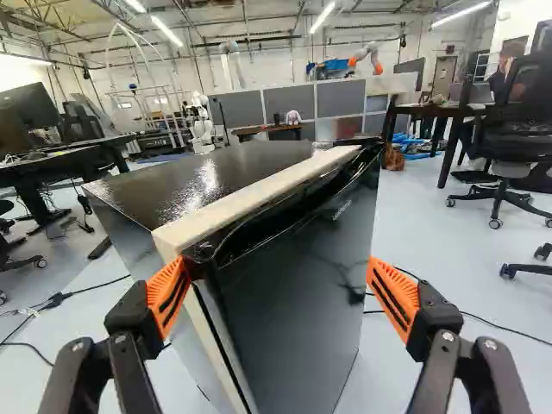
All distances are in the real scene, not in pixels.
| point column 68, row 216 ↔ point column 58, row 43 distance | 5.0 metres |
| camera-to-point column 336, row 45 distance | 6.2 metres |
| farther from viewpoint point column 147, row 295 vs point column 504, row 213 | point column 504, row 213 |
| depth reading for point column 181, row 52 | 5.5 metres |
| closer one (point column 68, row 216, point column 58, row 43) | point column 68, row 216 |
